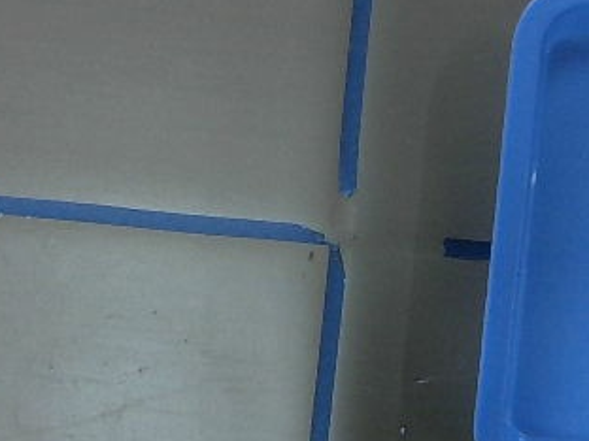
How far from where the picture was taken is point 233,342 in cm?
47.9

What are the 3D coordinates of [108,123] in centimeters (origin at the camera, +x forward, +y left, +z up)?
(47.7, 10.1, 5.3)

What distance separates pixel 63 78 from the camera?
1.565 feet

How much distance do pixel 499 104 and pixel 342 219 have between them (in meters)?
0.104

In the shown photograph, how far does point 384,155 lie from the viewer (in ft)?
1.540

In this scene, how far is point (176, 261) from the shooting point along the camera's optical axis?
1.569 ft

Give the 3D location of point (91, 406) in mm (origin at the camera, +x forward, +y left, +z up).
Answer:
(485, 112, -103)

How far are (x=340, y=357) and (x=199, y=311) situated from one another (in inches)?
3.20

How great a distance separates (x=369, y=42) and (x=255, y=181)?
0.096 m

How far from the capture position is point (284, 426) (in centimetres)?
47.9

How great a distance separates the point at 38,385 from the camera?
48.6cm

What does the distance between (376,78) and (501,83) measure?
0.218ft

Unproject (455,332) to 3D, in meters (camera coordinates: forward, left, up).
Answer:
(0.472, -0.088, -0.061)

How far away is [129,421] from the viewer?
484 millimetres

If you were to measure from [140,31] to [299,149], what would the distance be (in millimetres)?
107

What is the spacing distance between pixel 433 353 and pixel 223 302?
0.118m

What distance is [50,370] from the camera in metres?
0.485

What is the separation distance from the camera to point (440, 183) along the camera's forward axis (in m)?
0.468
